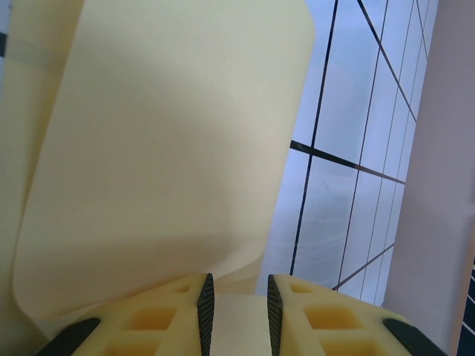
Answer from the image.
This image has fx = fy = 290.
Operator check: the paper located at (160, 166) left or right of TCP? left
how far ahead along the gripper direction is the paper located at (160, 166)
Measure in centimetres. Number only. 0.5
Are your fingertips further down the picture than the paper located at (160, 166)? yes
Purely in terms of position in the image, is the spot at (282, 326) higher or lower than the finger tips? lower
